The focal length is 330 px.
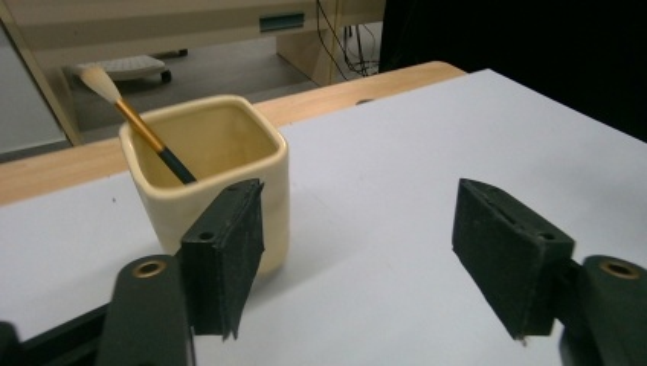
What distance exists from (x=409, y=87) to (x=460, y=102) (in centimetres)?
9.7

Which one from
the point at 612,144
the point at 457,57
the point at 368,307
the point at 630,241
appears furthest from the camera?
the point at 457,57

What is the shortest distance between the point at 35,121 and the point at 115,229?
46.39 inches

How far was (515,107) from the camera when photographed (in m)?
0.48

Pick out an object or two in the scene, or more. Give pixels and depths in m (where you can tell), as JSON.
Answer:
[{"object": "cup", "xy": [206, 179]}, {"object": "brush", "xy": [136, 121], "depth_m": 0.189}]

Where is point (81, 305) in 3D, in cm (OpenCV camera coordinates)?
(-16.6, 8.4, 22.4)

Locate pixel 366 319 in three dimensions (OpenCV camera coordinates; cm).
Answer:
(3.0, 9.5, 23.1)

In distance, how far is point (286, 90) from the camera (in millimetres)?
1680

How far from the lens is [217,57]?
1930 mm

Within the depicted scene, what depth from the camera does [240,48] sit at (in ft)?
6.73

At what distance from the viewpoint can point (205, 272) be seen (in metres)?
0.07

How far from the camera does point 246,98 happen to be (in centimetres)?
160.1

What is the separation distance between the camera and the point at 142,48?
46.13 inches

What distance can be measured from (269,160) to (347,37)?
174.5cm

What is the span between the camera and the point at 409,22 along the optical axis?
1338 millimetres

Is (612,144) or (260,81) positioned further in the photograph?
(260,81)

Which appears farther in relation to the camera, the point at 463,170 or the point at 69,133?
the point at 69,133

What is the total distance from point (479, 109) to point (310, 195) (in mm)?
304
